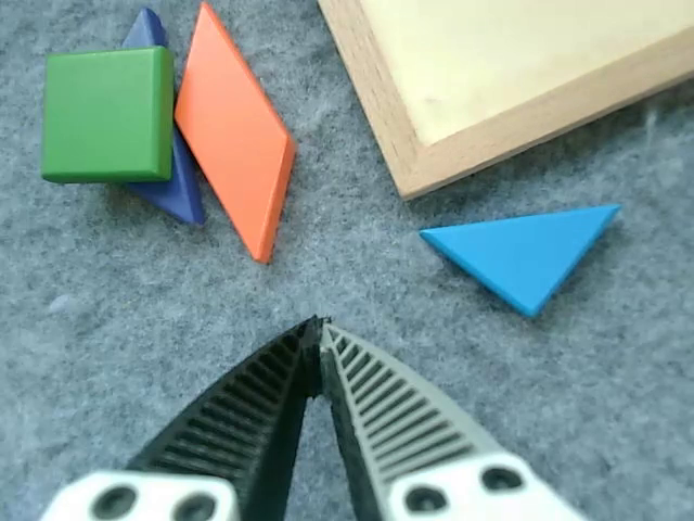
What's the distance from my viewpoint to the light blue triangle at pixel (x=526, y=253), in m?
0.112 meters
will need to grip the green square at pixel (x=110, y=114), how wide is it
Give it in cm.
3.5 centimeters
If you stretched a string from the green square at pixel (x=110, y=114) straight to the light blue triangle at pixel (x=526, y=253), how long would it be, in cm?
11.0 centimeters
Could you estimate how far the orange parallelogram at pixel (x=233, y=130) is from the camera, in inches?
5.1 inches
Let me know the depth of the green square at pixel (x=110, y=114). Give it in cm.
12.7 centimeters
